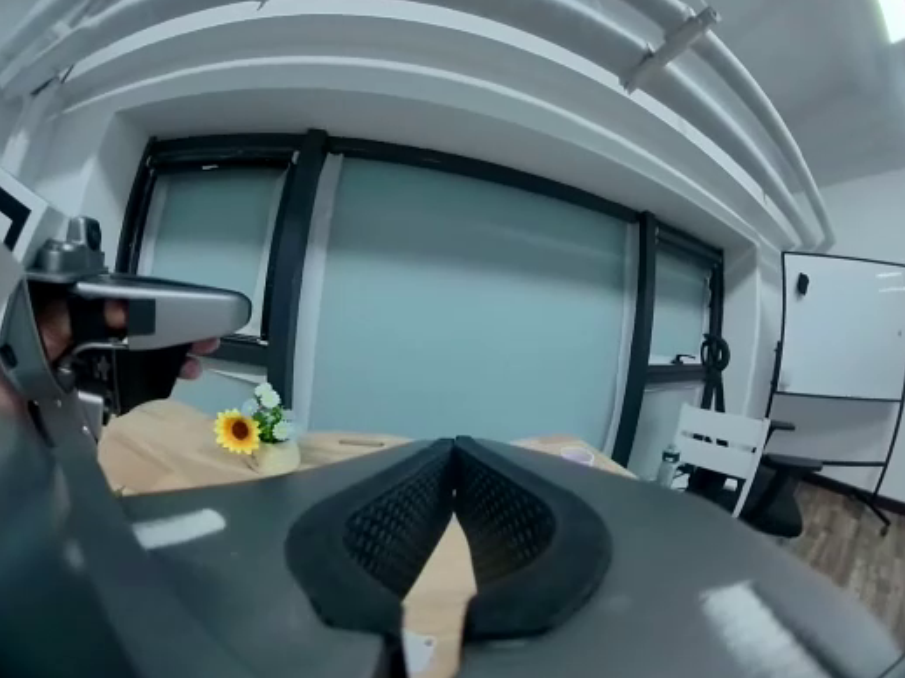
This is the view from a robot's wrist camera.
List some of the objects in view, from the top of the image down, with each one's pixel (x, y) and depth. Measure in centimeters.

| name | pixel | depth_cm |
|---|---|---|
| yellow sunflower | [238, 432] | 39.8 |
| cream flower pot | [269, 458] | 42.0 |
| clear plastic bottle | [666, 472] | 75.5 |

